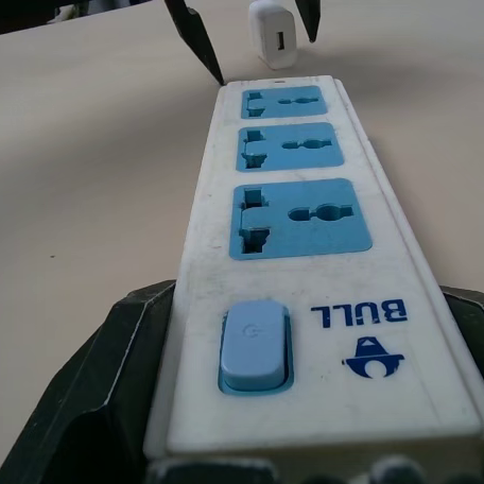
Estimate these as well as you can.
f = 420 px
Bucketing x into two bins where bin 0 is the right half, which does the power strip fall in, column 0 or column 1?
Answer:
Column 0
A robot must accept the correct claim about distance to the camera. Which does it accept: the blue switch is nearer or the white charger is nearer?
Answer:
The blue switch is nearer
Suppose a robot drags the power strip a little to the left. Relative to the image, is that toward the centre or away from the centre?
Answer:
Toward the centre
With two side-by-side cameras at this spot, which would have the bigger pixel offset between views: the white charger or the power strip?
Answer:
The power strip
